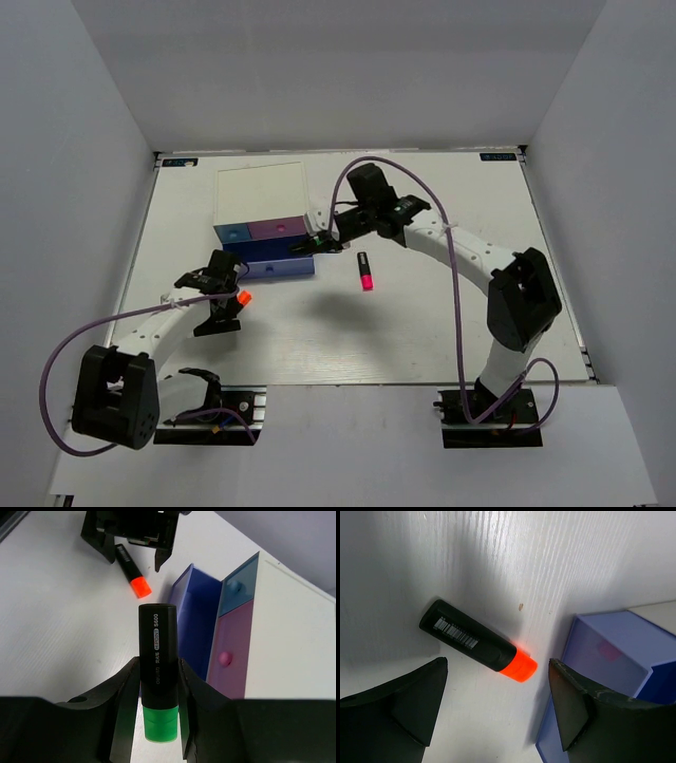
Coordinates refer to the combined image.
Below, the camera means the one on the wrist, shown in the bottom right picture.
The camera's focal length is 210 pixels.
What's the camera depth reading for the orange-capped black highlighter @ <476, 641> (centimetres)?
15 centimetres
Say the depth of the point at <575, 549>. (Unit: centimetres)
15 centimetres
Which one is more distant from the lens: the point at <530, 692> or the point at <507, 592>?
The point at <530, 692>
